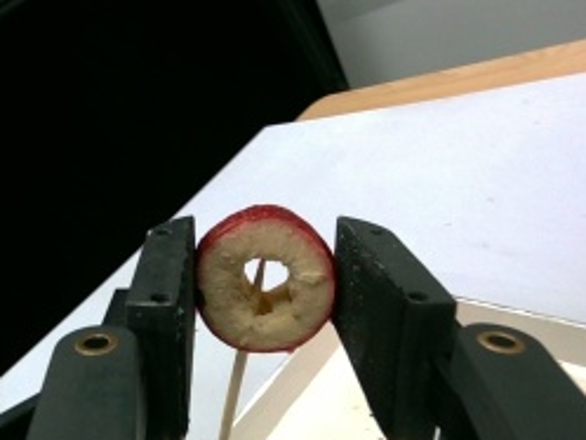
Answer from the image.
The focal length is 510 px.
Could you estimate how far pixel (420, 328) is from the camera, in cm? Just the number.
7.5
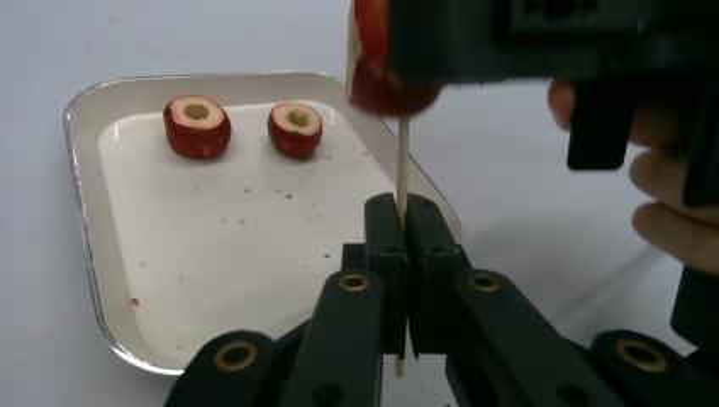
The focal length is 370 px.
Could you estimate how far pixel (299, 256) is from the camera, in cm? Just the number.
16.2
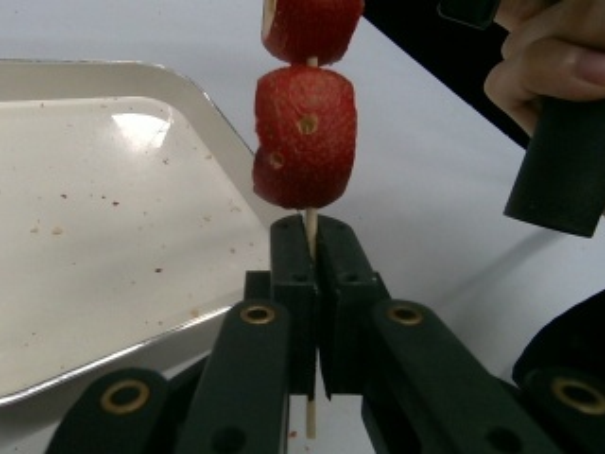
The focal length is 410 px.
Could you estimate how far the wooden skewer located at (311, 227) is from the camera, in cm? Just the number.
9.8
